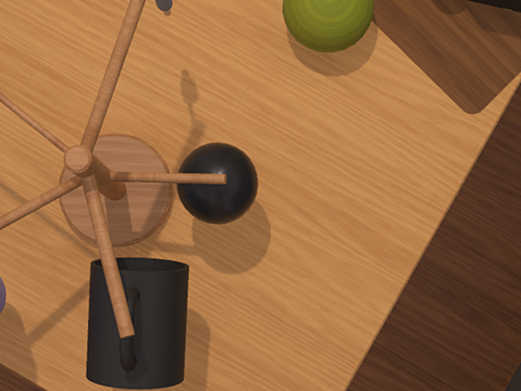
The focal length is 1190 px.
From this vantage point, how far off is the ball near column 219, row 195? Answer in inches.
36.9in or so.

What's the length of the vector from the mug near column 150, row 322 to the ball near column 219, row 195? Answer in inches.
4.5in

The point at column 51, row 250 and the point at column 135, row 161: distance? Answer in inches.
The distance is about 4.3in.

Work out how far the mug near column 150, row 322 is from the camera's viewpoint. Answer in inches.
It's 35.2in away.

Is it more than 48in from the camera to the point at column 0, row 286?
No

Determine whether the point at column 83, row 210 is positioned farther from the camera than the point at column 458, row 306.
No

